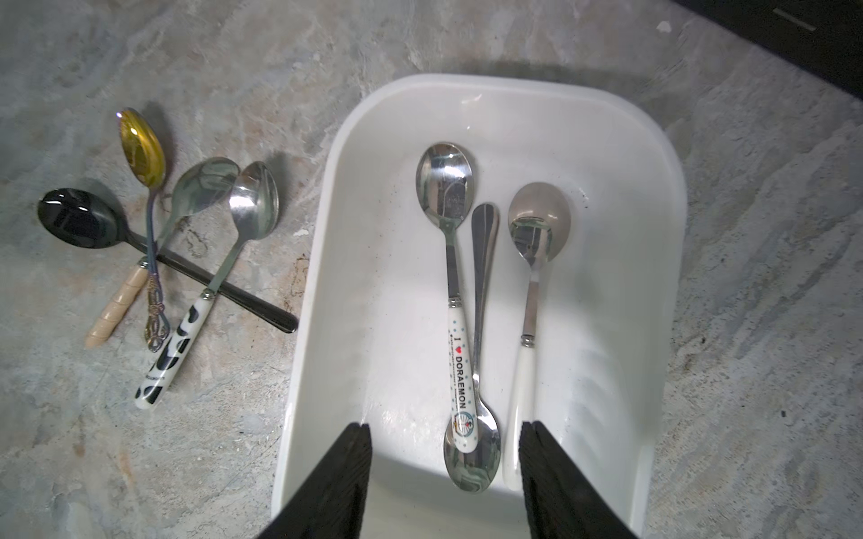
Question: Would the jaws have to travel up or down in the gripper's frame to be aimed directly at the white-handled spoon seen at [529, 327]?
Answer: down

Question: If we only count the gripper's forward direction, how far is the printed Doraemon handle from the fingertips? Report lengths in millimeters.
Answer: 93 mm

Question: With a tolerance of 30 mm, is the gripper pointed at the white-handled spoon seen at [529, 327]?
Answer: no

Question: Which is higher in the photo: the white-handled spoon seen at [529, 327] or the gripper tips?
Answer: the white-handled spoon seen at [529, 327]

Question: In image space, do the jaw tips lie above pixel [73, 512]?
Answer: yes

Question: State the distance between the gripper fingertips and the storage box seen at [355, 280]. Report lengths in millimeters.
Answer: 118 mm

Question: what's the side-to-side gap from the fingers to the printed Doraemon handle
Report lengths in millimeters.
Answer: right: 12 mm

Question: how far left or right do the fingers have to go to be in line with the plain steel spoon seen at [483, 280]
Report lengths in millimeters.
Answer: right: 29 mm

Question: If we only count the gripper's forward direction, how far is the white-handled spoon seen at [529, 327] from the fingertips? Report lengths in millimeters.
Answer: 92 mm

